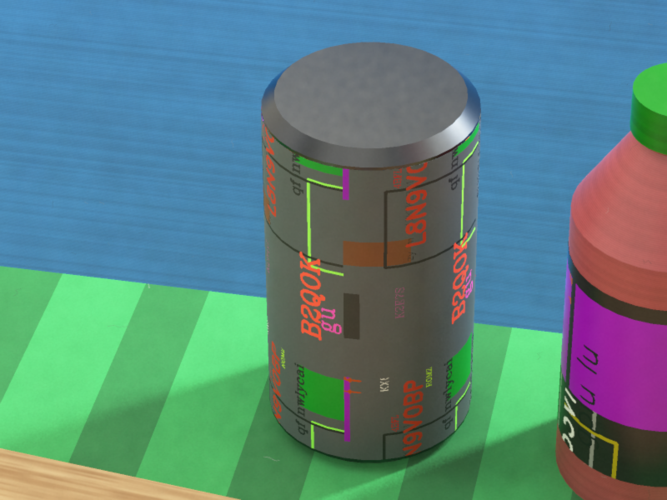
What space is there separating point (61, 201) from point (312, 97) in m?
0.465

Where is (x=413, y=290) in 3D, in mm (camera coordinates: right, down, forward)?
(24, 12, 738)

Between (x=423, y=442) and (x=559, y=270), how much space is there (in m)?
0.376

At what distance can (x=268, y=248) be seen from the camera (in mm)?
755

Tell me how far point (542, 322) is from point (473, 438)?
1.234 feet

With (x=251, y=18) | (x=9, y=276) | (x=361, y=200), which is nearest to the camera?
(x=361, y=200)

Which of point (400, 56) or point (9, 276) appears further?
point (9, 276)

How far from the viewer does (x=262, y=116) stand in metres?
0.731

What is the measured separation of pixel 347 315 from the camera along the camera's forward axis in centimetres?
74.2

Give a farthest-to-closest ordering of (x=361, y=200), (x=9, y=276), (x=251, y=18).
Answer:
1. (x=251, y=18)
2. (x=9, y=276)
3. (x=361, y=200)

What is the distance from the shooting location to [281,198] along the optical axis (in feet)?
2.402

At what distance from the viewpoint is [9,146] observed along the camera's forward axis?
116.4 cm

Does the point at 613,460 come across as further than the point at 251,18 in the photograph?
No

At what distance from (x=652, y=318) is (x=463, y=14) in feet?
1.248

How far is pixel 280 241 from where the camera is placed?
74.3 centimetres

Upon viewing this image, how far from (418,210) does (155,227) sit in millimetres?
468

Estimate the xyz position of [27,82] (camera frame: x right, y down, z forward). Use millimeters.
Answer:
(-142, -78, 1140)

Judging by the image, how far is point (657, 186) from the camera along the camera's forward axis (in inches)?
27.58

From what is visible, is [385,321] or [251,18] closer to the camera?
[385,321]

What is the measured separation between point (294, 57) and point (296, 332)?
36.2cm

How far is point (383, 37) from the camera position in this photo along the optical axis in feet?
3.562

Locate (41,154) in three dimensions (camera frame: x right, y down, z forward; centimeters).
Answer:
(-13.9, -4.5, 116.3)

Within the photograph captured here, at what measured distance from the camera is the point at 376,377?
756 millimetres
